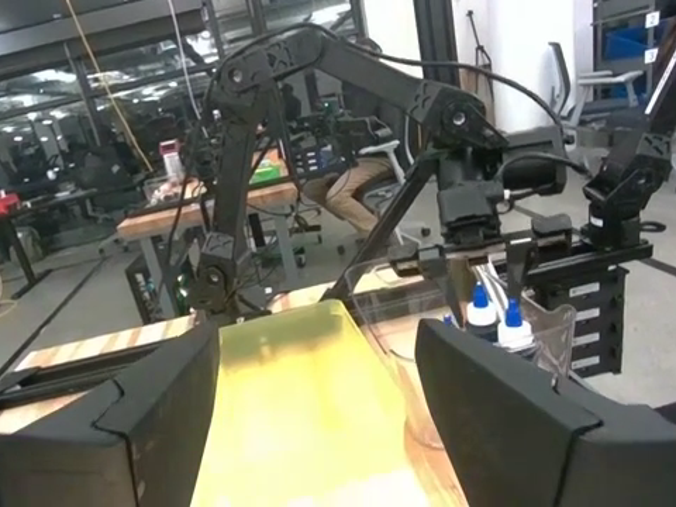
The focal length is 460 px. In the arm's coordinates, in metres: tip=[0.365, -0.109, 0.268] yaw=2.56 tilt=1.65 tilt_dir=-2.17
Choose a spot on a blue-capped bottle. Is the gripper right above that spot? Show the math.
Blue-capped bottle: pixel (480, 310)
Going straight down, the gripper lands: below the picture
Error right in the picture ~ 0.159 m
Error up in the picture ~ 0.325 m
Picture right, in the arm's axes = (cos(yaw), sin(yaw)) = (cos(2.56), sin(2.56)) = (-0.836, 0.549)
Picture up, in the arm's axes = (-sin(yaw), cos(yaw)) = (-0.549, -0.836)
Move = error right * picture right + error up * picture up = 0.159 * (-0.836, 0.549) + 0.325 * (-0.549, -0.836) = (-0.311, -0.184) m
Goal = tip + move = (0.365, -0.109) + (-0.311, -0.184) = (0.054, -0.293) m
Length of the move = sqrt((-0.311)**2 + (-0.184)**2) = 0.361 m
Lined up (within 0.02 m)? 0.361 >= 0.02, so no
